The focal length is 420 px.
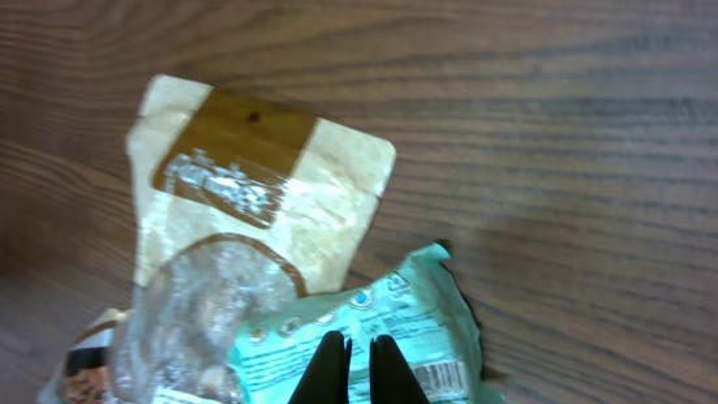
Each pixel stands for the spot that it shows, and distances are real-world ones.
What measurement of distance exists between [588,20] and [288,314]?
18.8 cm

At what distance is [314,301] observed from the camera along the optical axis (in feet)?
0.685

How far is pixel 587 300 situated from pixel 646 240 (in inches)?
1.34

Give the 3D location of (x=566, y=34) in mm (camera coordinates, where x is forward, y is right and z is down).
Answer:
(175, 88, -71)

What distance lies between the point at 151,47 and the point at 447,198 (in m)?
0.220

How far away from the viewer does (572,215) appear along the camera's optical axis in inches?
6.96

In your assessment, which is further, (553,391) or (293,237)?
(293,237)

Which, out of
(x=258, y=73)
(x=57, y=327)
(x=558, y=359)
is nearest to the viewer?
(x=558, y=359)

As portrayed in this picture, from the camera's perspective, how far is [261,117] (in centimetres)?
22.6

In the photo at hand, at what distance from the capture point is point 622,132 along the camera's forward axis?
0.168 meters

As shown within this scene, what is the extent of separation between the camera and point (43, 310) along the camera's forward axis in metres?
0.345

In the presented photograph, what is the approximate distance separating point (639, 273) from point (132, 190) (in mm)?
300

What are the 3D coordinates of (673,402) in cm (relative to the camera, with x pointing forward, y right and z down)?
(16.4, 12.6, 8.0)

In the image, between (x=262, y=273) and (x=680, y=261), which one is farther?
(x=262, y=273)

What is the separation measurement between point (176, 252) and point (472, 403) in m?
0.162

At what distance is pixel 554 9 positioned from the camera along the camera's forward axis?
176 millimetres

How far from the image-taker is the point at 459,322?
0.189 meters

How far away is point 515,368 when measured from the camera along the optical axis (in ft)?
0.623

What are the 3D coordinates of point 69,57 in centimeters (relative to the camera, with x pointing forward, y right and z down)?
(31.7, -21.4, -10.7)

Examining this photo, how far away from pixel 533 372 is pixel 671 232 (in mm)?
82

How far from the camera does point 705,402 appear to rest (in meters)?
0.159

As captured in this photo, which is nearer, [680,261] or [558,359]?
[680,261]

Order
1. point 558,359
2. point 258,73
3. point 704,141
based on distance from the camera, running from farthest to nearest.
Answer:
point 258,73
point 558,359
point 704,141
